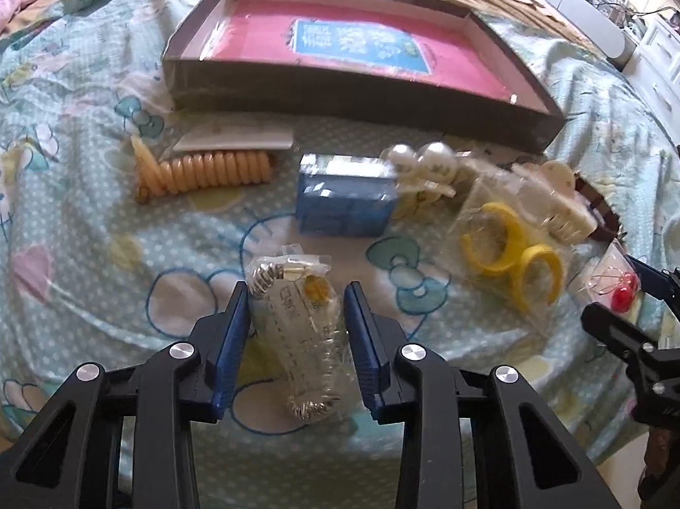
To reach the shallow dark-rimmed box near (280, 44), which vertical direction in the picture must the blue box near (346, 195) travel?
A: down
B: up
B
With respect to the blue box near (346, 195), where is the blue label in depth from the camera: closer or farther?
A: farther
B: closer
A
To get the blue box near (346, 195) over to the shallow dark-rimmed box near (280, 44), would it have to move closer to the camera or farther from the camera?
A: farther
B: closer
A
Is the gripper opening of 6.1 cm too narrow to fit around the blue box near (346, 195)?
A: Yes
B: No
B
If the robot picked up the blue label and carried it over to the blue box near (346, 195), would it move up or down in the image?
A: up
B: down
B
